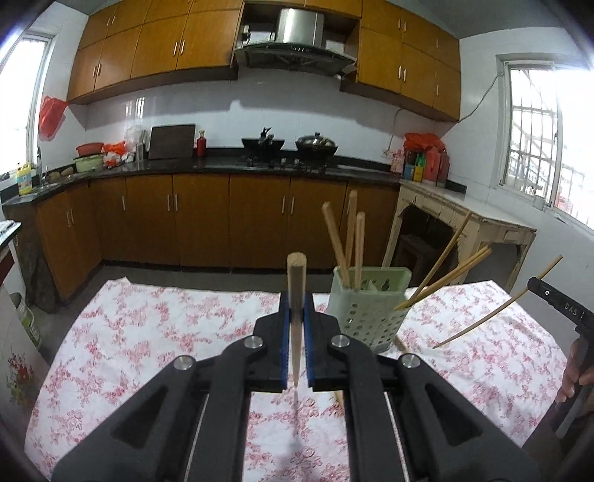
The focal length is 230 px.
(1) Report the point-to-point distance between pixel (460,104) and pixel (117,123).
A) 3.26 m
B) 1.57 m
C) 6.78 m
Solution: A
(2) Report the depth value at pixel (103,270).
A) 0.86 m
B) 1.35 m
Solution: B
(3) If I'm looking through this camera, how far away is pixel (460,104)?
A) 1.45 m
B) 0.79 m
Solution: A
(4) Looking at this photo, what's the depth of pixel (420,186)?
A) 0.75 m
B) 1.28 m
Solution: B
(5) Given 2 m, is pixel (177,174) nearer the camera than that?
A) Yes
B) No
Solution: A
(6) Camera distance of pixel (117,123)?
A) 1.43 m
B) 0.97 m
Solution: A
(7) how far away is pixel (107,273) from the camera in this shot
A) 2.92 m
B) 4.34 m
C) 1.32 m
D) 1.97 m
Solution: C
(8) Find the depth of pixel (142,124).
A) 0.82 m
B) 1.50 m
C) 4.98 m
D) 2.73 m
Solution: B
